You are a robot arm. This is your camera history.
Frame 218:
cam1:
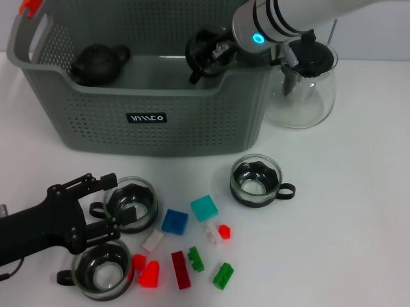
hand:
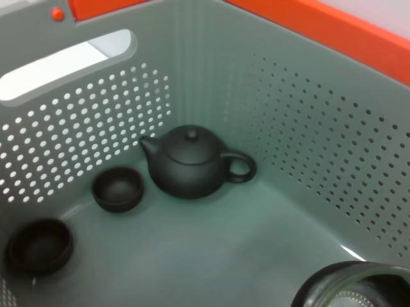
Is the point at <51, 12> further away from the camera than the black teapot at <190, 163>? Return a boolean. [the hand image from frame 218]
False

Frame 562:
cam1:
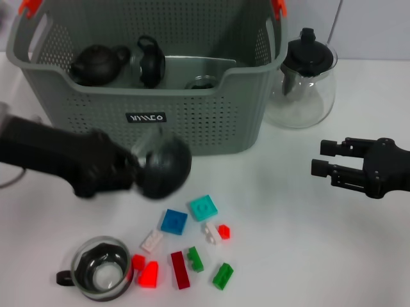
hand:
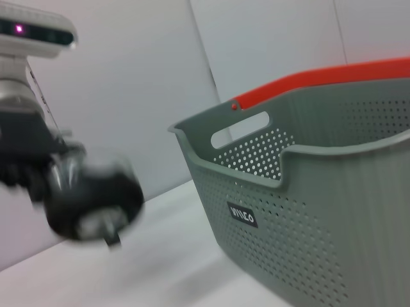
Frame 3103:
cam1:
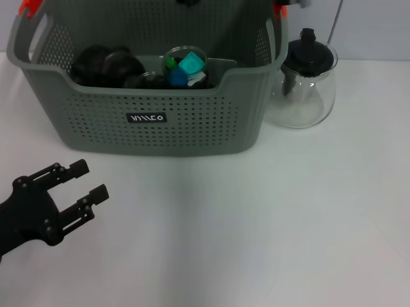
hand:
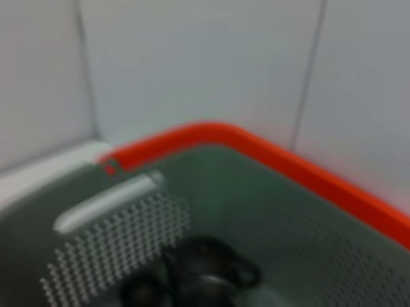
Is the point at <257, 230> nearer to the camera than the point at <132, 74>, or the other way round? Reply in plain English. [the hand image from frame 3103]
Weighing the point at <132, 74> against the point at <257, 230> for camera distance, the nearer is the point at <257, 230>.

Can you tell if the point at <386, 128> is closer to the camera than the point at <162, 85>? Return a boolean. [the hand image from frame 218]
True

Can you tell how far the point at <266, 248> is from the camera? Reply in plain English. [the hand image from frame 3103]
The depth of the point at <266, 248> is 44 cm.

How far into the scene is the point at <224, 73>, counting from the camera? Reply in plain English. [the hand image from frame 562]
The point at <224, 73> is at a depth of 88 cm.

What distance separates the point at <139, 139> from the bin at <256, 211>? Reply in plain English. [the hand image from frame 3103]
The 3D distance between the point at <139, 139> and the bin at <256, 211> comes to 27 cm.

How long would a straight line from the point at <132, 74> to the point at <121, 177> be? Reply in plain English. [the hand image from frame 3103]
The point at <132, 74> and the point at <121, 177> sit about 23 cm from each other.

